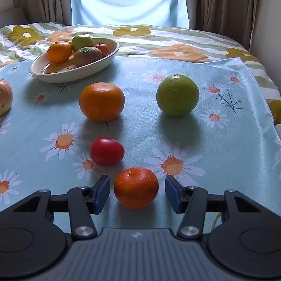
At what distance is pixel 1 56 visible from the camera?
0.86 meters

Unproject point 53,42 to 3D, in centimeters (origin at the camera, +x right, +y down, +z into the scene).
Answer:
(-64.8, -73.1, 107.5)

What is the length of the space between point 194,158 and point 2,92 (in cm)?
31.2

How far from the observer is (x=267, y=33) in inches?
31.28

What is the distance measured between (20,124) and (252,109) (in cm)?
37.0

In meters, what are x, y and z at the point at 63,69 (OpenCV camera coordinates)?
(-0.165, -0.150, 0.337)

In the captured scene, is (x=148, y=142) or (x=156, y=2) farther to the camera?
(x=156, y=2)

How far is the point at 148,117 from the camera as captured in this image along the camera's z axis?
237 millimetres

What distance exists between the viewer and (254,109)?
24.0cm

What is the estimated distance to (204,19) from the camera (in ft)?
3.80

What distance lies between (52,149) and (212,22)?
151.4 centimetres

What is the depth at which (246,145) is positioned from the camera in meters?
0.20

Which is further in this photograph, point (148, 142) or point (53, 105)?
point (53, 105)

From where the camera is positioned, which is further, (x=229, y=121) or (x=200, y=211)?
(x=229, y=121)

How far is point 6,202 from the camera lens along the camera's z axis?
15.2cm

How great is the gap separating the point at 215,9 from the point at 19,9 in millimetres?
1833

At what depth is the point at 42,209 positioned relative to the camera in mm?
68

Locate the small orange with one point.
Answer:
[136, 188]
